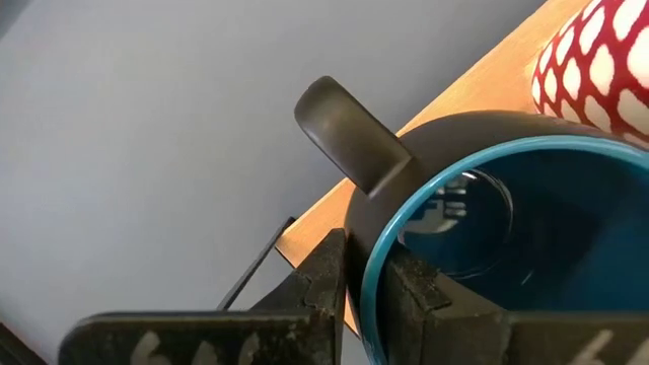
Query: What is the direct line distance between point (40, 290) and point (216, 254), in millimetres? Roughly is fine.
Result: 147
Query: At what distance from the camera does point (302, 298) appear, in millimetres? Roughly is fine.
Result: 62
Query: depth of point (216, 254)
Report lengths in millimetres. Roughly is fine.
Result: 247
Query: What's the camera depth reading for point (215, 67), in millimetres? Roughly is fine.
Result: 230
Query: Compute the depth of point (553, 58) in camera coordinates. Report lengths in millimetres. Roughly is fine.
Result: 148
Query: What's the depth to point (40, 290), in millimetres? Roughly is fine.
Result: 257
